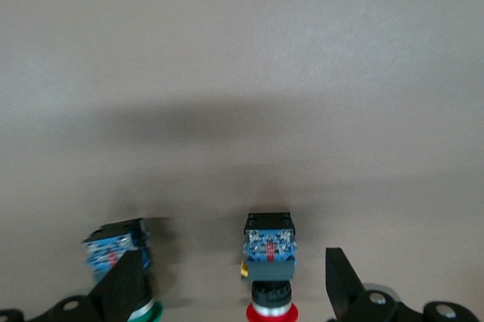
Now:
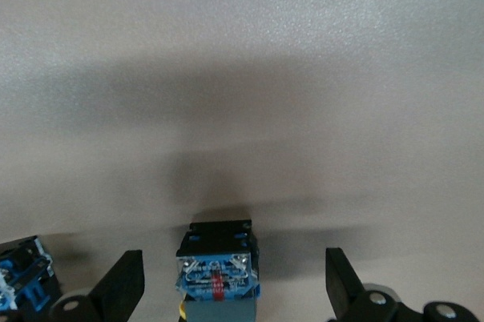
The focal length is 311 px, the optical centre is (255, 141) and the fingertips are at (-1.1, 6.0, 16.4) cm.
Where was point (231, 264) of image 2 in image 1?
[280, 236]
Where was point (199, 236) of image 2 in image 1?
[257, 220]
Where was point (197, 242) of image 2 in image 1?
[256, 222]
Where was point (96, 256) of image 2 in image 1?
[181, 235]
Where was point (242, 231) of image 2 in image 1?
[285, 218]
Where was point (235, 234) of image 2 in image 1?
[281, 219]
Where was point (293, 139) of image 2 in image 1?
[322, 149]
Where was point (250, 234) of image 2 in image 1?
[291, 220]
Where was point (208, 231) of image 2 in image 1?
[262, 217]
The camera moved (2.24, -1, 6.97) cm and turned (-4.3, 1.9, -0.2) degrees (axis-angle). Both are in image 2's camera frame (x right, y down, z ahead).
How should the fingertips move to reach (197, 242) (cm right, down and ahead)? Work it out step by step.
Same point in image 1: (256, 222)
Lens distortion: small
Corrected for the turn = (256, 222) rotated by (4.3, -1.9, 0.2) degrees = (246, 198)
Disparity in x = 246 - 197 = 49 px
Pixels from centre = 246 - 255 = -9 px
Depth = (focal length * move right - pixels from centre * move ahead) / disparity = (311 * 2.24 - (-9) * 6.97) / 49 = (696.64 - (-62.73)) / 49 = 759.37 / 49 = 15.5 cm
Right of the camera = (x - centre x) * depth / focal length = (197 - 255) * 15.5 / 311 = -2.9 cm
Down from the camera = (y - centre y) * depth / focal length = (242 - 141) * 15.5 / 311 = 5.0 cm
From the fingertips = (right, down, depth) - fingertips = (-2.9, 5.0, 15.5) - (-1.1, 6.0, 16.4) = (-1.8, -1.0, -0.9) cm
Between the fingers? maybe
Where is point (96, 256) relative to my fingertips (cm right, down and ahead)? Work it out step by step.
Same point in image 1: (181, 235)
Lens distortion: small
Corrected for the turn = (181, 235) rotated by (4.3, -1.9, 0.2) degrees = (171, 210)
Disparity in x = 171 - 96 = 75 px
Pixels from centre = 171 - 255 = -84 px
Depth = (focal length * move right - pixels from centre * move ahead) / disparity = (311 * 2.24 - (-84) * 6.97) / 75 = (696.64 - (-585.48)) / 75 = 1282.12 / 75 = 17.1 cm
Right of the camera = (x - centre x) * depth / focal length = (96 - 255) * 17.1 / 311 = -8.7 cm
Down from the camera = (y - centre y) * depth / focal length = (256 - 141) * 17.1 / 311 = 6.3 cm
From the fingertips = (right, down, depth) - fingertips = (-8.7, 6.3, 17.1) - (-1.1, 6.0, 16.4) = (-7.6, 0.3, 0.7) cm
Between the fingers? no
